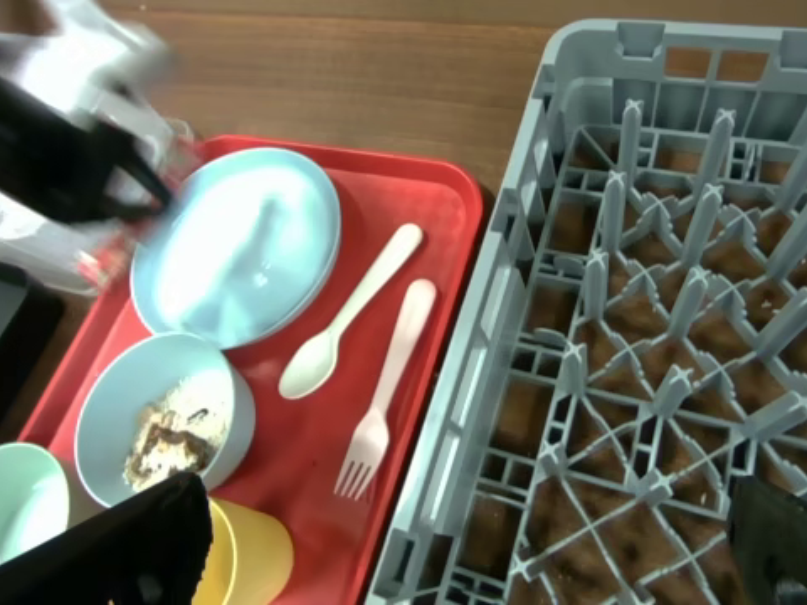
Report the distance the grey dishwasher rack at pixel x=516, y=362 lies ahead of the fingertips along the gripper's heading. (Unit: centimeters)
23.8 cm
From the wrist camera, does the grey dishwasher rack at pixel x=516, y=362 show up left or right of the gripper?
right
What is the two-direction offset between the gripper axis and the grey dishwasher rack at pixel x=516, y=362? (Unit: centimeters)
3.0 cm to the right, 11.4 cm down
